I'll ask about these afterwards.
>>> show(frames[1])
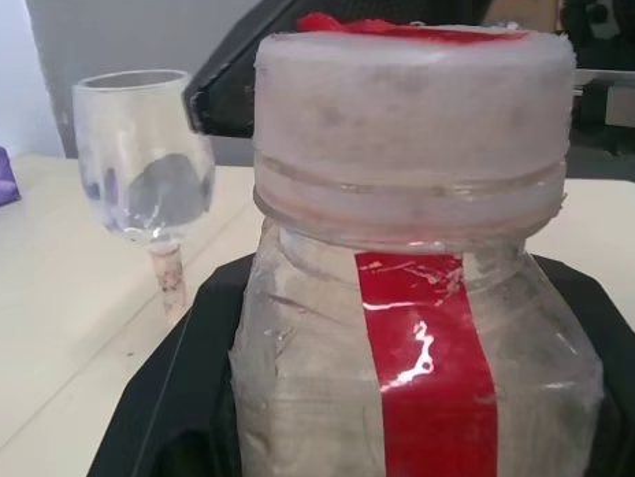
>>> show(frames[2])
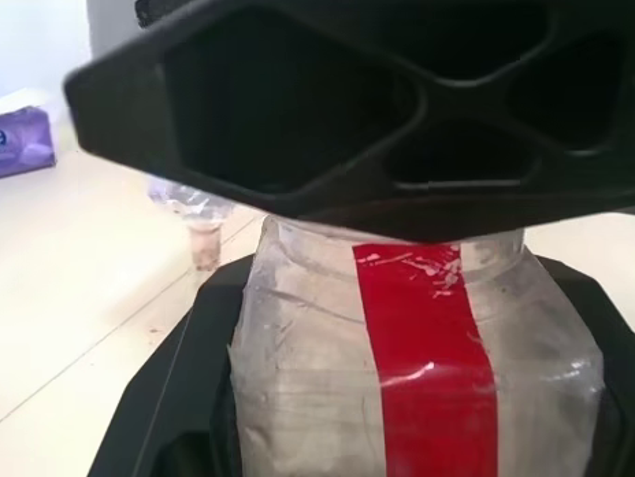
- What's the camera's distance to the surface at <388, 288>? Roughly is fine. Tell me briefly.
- It's roughly 6 cm from the lens.
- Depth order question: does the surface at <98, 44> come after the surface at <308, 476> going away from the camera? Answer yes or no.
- yes
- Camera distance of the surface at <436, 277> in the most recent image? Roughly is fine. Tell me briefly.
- Roughly 6 cm from the viewpoint.
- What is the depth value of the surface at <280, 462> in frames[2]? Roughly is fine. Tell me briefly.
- 6 cm, roughly.
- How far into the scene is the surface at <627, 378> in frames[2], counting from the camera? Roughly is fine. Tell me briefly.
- Roughly 6 cm.
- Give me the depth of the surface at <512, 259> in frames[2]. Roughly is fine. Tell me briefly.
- That's 7 cm.
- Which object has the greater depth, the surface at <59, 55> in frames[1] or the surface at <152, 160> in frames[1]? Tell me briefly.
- The surface at <59, 55> in frames[1] is further.
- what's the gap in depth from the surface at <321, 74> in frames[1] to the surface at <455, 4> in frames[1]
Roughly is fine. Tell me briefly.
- Looks like 5 cm.
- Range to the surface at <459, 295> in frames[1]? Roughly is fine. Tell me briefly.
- I'd say 6 cm.
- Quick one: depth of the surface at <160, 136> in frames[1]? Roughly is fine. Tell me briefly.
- 27 cm.
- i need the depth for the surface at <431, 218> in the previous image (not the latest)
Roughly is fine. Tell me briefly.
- About 6 cm from the camera.
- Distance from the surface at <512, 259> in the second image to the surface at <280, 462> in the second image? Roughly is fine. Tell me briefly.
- Somewhere around 4 cm.
